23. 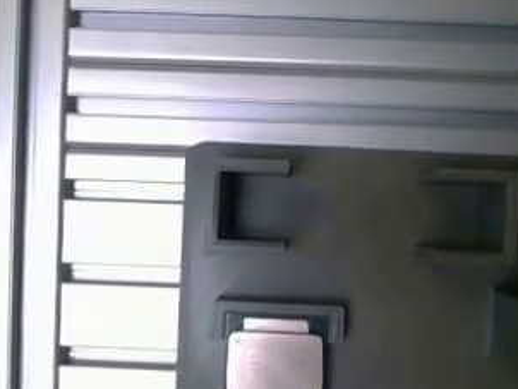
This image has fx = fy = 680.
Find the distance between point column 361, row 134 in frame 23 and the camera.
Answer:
31.6 cm
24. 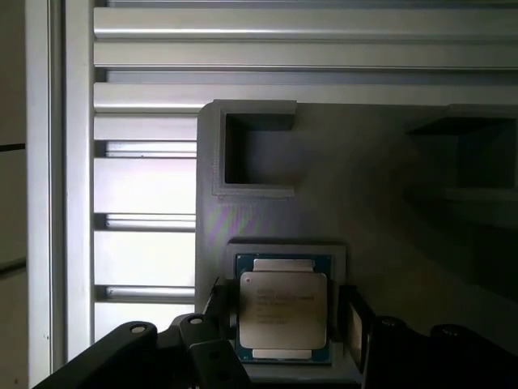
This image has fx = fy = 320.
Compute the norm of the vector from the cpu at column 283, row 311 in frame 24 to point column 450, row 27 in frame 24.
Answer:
17.1 cm
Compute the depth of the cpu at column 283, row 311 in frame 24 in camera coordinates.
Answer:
15.5 cm
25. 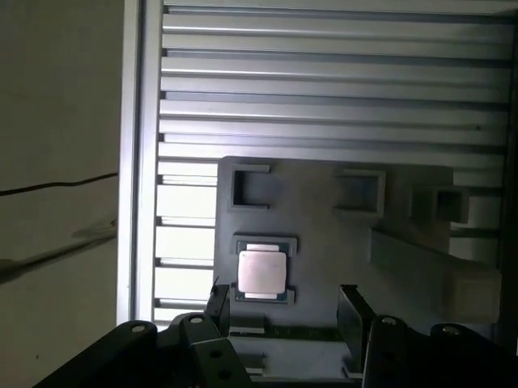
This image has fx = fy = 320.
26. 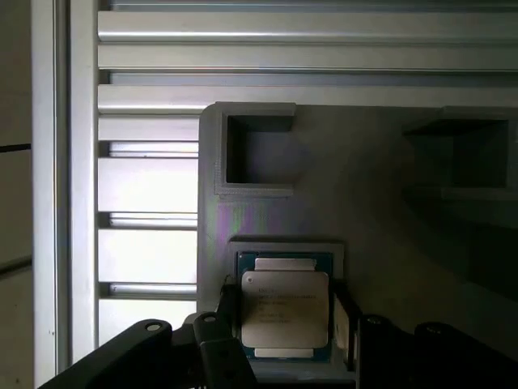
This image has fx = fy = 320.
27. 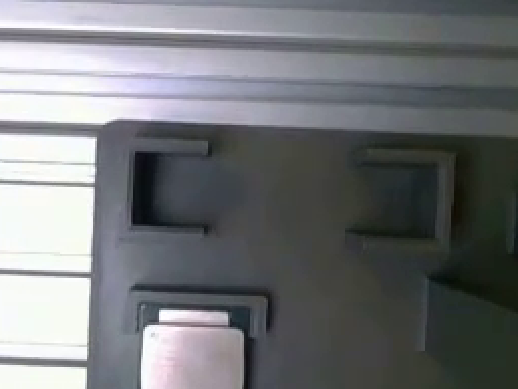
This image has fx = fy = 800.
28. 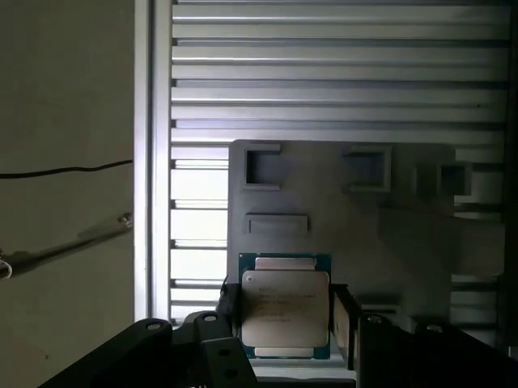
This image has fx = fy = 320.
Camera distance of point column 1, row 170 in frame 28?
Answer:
113.7 cm
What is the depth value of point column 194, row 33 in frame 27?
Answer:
34.4 cm
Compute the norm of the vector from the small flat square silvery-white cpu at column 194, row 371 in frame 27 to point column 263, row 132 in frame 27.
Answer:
10.4 cm
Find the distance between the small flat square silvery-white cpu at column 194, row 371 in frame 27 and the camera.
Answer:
32.4 cm
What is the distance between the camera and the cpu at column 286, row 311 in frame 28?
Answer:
15.4 cm
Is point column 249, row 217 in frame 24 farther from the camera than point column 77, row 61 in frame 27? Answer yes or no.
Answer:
no
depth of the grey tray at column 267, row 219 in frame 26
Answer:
16.9 cm
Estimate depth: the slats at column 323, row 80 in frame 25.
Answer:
29.7 cm
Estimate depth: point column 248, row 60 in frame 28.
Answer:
31.0 cm
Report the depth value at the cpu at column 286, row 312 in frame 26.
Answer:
15.4 cm
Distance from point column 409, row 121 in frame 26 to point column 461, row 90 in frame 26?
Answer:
3.6 cm
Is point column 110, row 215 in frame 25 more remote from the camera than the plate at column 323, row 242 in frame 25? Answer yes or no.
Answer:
yes
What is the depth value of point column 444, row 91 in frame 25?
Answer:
29.5 cm
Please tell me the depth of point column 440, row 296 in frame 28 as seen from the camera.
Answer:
30.9 cm
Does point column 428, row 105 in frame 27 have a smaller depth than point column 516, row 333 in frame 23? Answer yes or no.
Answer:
no
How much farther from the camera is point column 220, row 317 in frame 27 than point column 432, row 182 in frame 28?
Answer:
5.3 cm
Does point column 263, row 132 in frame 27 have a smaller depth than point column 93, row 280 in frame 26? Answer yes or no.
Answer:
no
